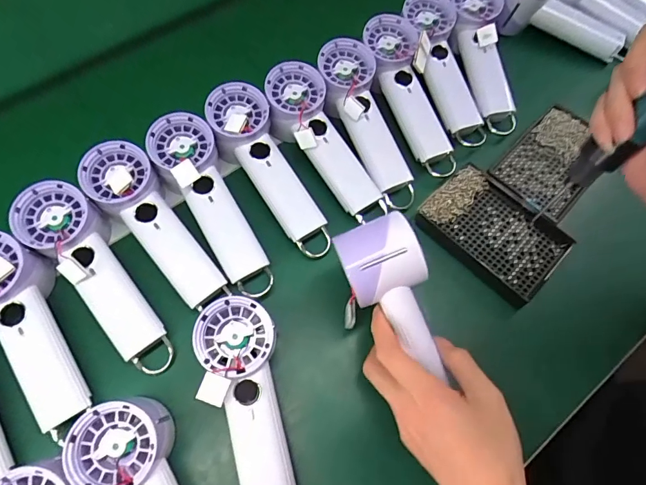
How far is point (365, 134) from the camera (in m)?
0.445
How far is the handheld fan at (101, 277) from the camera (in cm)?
39.4
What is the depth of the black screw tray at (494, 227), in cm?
44.0
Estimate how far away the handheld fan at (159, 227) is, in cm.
41.9
